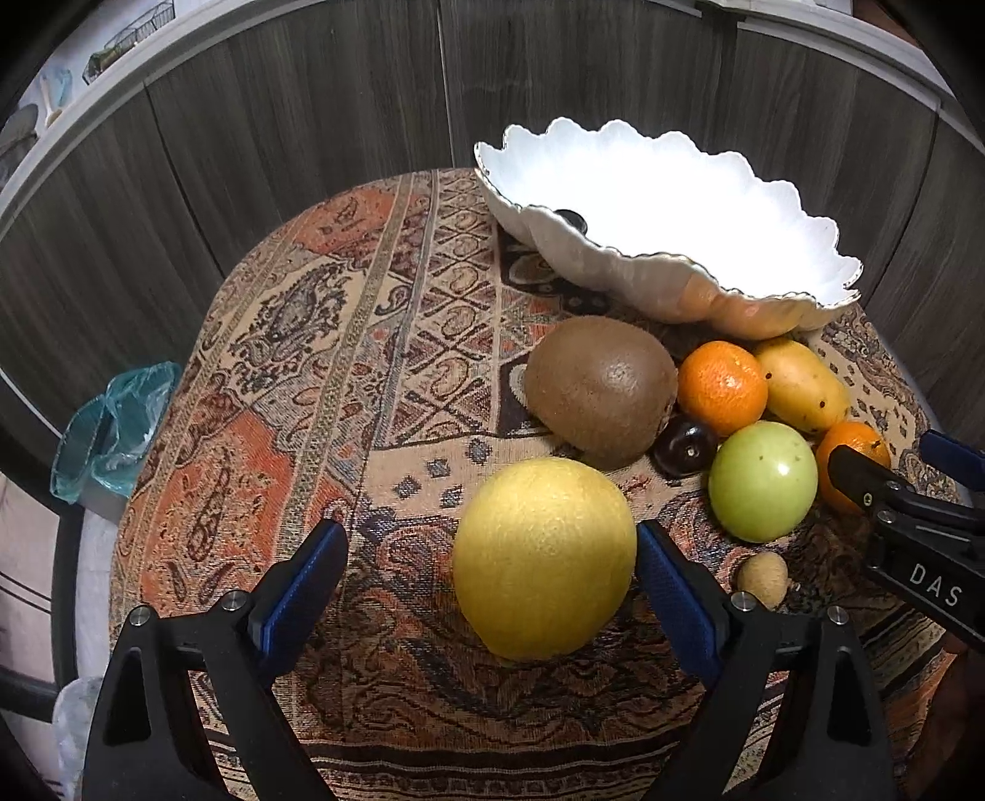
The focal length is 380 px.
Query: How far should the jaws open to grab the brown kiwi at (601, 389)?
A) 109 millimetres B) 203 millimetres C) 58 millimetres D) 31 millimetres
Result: C
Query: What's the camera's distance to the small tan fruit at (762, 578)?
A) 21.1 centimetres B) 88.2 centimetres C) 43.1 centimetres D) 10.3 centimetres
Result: D
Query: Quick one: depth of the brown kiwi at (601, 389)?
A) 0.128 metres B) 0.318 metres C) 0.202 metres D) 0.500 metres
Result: A
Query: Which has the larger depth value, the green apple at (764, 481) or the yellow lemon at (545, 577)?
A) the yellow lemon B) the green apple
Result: B
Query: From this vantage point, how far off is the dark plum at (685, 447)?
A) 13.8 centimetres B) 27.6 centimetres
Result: A
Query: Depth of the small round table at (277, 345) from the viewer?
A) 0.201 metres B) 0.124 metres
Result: A
